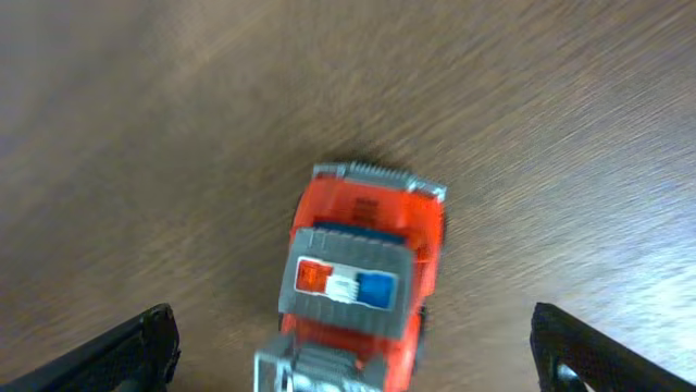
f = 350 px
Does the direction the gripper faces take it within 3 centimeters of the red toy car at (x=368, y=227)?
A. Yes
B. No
A. Yes
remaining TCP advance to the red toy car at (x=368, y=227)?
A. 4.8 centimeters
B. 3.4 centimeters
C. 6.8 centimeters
B. 3.4 centimeters
